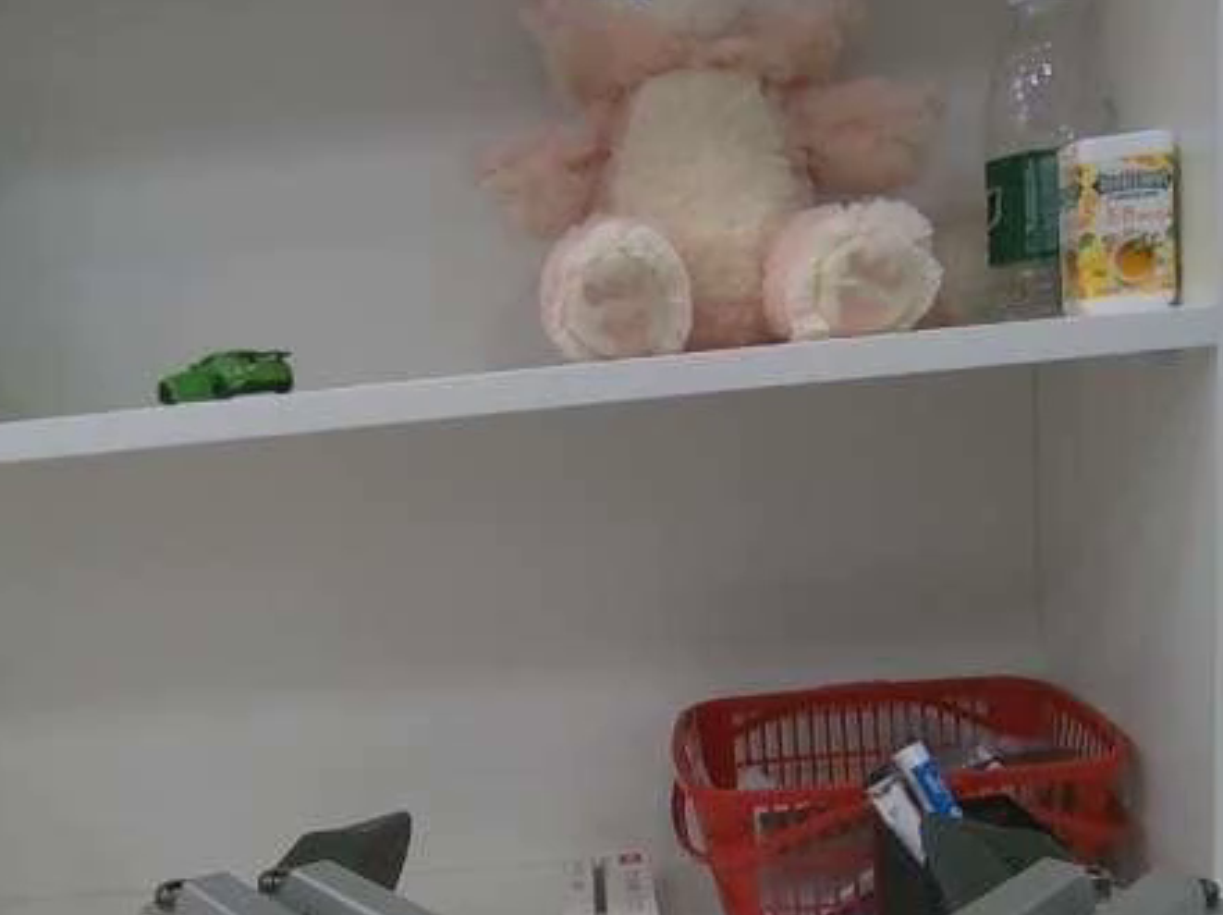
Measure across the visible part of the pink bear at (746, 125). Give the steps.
True size ≈ 20.7 cm
Edges: (546, 132), (936, 119)
Size in pixels = √((936 − 546)² + (132 − 119)²) = 390 px
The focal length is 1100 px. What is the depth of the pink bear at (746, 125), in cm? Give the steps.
Depth = focal length × true size / size in pixels = 1100 × 20.7 / 390 = 58.4 cm
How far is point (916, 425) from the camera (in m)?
0.722
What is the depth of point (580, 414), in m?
0.727
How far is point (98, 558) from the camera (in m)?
0.760
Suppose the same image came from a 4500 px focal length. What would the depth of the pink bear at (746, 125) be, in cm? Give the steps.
Depth = focal length × true size / size in pixels = 4500 × 20.7 / 390 = 238.8 cm
